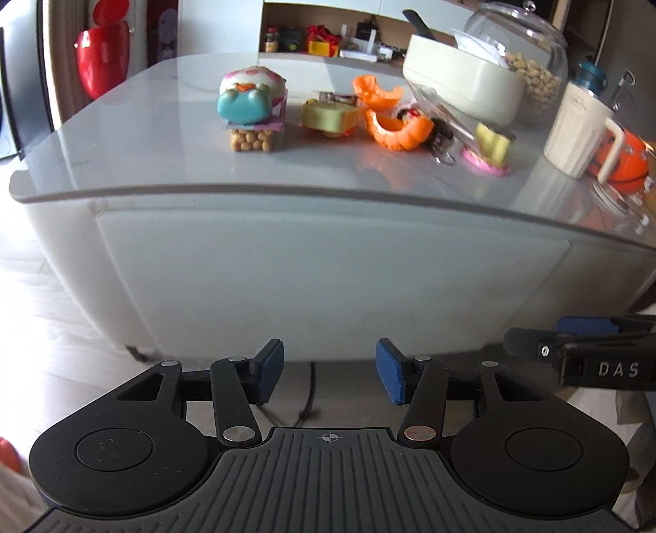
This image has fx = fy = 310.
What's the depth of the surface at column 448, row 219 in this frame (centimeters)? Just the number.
20.6
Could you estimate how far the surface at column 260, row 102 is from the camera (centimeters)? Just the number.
17.0
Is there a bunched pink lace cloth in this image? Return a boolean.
False
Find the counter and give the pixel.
column 164, row 135
